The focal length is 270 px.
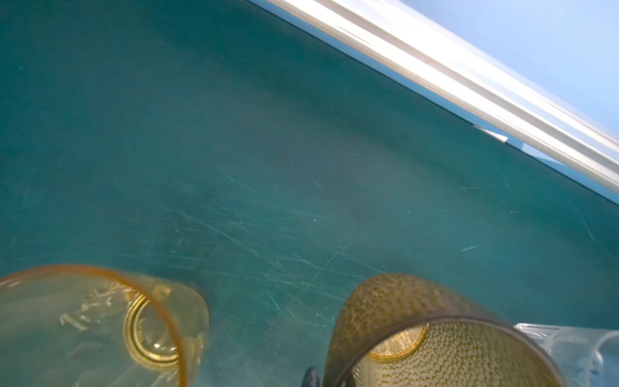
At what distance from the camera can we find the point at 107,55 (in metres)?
0.261

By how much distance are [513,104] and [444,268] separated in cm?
15.6

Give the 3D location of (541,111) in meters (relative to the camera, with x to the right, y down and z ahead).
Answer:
(0.203, -0.066, 0.233)

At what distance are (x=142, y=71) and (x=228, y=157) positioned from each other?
0.340ft

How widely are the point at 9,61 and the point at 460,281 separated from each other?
0.444m

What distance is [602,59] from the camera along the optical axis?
0.747 ft

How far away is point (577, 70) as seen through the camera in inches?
9.50

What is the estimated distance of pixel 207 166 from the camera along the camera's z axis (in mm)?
253

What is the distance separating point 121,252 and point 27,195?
0.259ft

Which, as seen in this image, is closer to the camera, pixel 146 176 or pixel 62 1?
pixel 146 176

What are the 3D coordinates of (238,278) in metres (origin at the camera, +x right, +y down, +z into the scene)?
(-0.061, 0.071, 0.235)

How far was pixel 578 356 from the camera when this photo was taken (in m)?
0.195

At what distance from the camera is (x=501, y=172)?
317 millimetres

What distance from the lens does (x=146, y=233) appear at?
23.0cm

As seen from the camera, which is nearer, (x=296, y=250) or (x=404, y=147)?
(x=296, y=250)

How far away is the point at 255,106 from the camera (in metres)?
0.276

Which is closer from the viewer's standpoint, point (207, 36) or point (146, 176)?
point (146, 176)
